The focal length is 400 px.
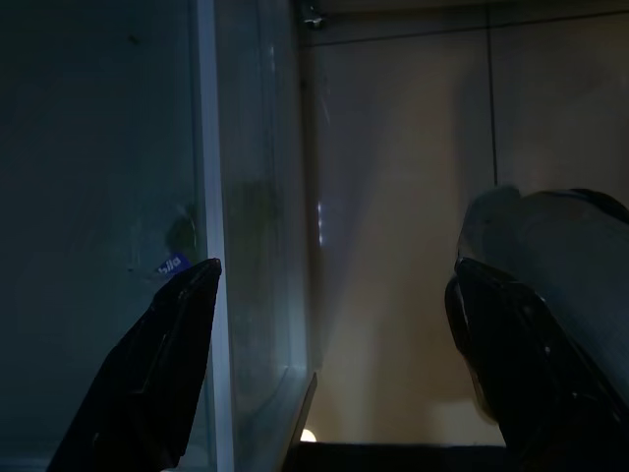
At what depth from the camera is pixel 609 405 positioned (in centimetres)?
6.2

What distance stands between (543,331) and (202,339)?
72 mm

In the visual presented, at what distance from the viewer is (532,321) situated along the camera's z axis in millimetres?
77

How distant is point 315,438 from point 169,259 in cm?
30.5

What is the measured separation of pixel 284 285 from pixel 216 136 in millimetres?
246

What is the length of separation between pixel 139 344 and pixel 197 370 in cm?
1.8

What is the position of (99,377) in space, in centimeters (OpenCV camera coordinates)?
(-3.9, 2.6, 7.1)

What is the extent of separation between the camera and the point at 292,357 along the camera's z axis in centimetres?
47.2

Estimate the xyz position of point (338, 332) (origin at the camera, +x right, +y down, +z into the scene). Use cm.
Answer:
(3.0, 12.8, 51.9)

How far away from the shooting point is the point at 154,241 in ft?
1.485

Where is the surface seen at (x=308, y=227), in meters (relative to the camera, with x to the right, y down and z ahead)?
(-0.010, -0.011, 0.522)

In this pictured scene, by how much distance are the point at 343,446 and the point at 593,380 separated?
0.521m

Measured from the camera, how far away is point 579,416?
0.211 feet

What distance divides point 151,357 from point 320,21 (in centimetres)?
55.5

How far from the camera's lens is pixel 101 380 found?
0.230 feet

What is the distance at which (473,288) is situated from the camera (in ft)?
0.330

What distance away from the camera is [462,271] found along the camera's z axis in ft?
0.355

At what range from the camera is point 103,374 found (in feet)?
0.233
